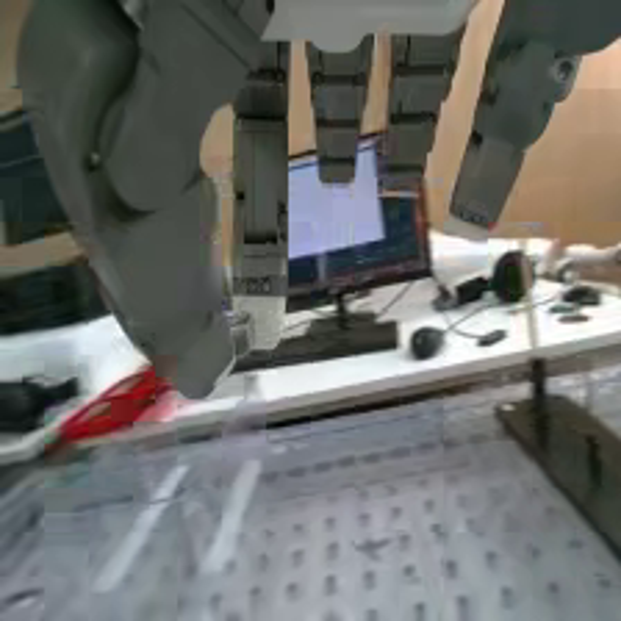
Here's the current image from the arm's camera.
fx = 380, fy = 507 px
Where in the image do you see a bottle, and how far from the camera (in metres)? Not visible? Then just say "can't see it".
can't see it
